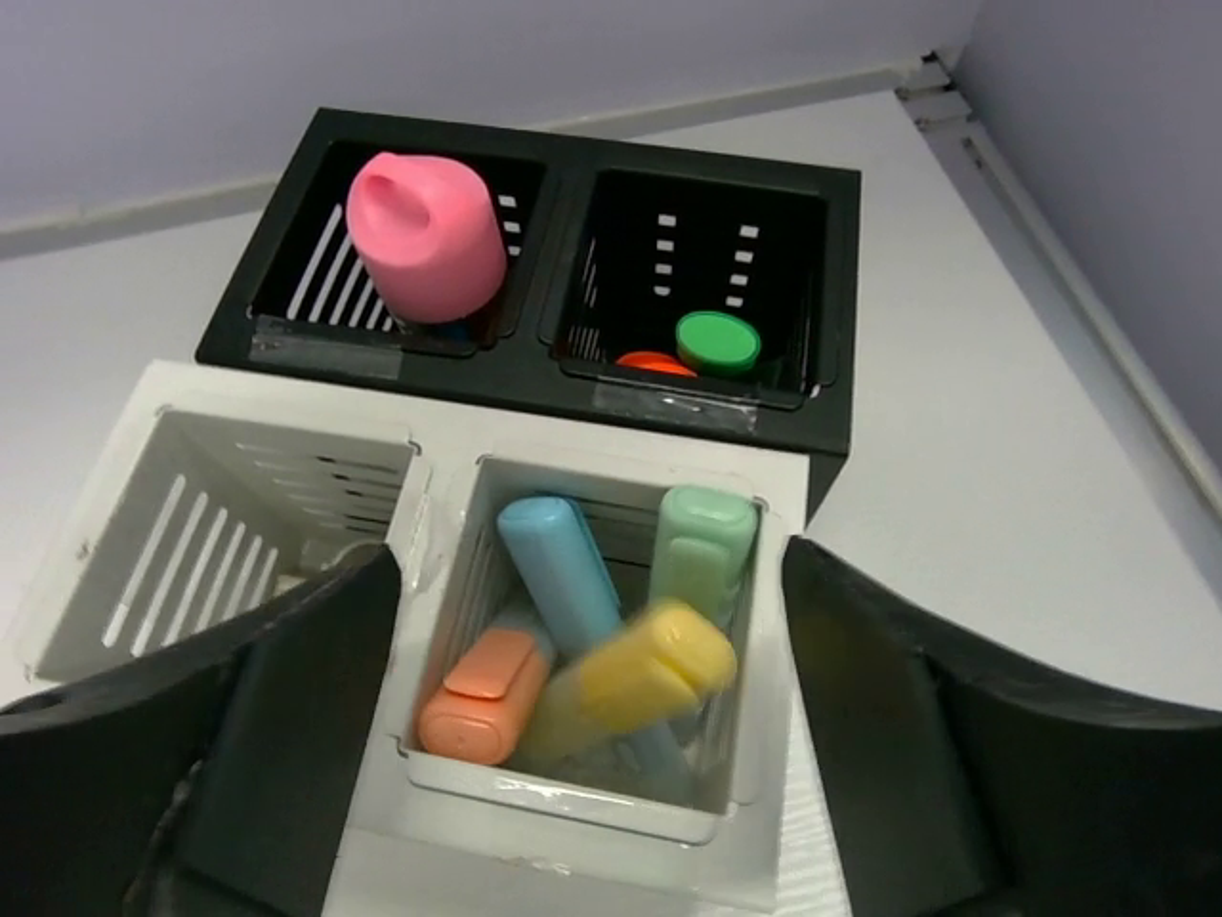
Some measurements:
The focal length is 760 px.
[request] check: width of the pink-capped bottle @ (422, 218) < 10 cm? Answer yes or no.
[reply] yes
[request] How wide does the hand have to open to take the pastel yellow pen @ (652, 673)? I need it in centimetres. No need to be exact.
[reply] roughly 2 cm
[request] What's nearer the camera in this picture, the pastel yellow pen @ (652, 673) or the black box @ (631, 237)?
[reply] the pastel yellow pen
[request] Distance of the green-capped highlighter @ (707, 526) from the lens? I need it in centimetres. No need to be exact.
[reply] roughly 19 cm
